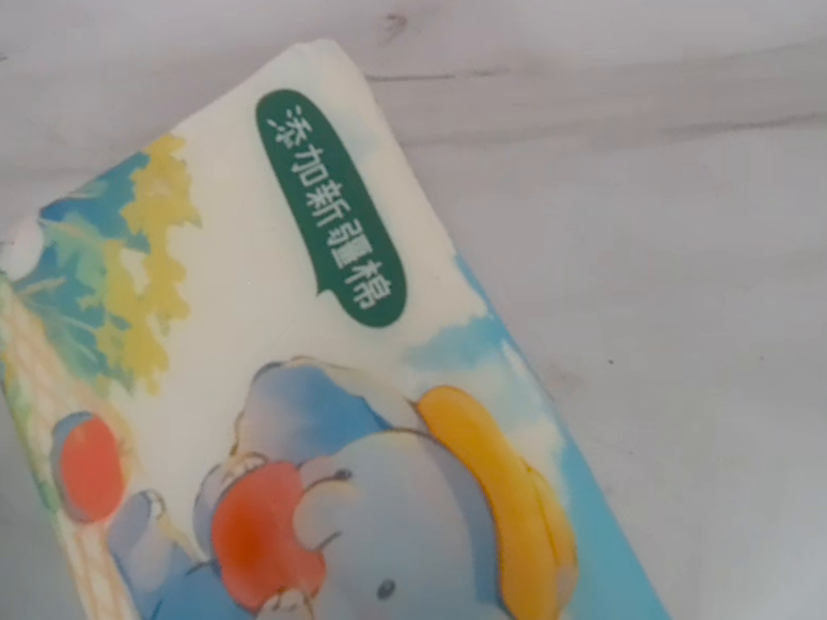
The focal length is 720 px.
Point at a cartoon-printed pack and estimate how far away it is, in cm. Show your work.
Position in the image: (347, 553)
Endpoints: (90, 618), (568, 433)
Size in the image = √((568 - 90)² + (618 - 433)²) = 513 px
Actual size ≈ 8.4 cm
Depth = focal length · actual size / size in the image = 720 · 8.4 / 513 = 11.8 cm
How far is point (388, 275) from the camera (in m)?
0.12
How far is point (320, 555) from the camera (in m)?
0.11
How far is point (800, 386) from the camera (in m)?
0.16
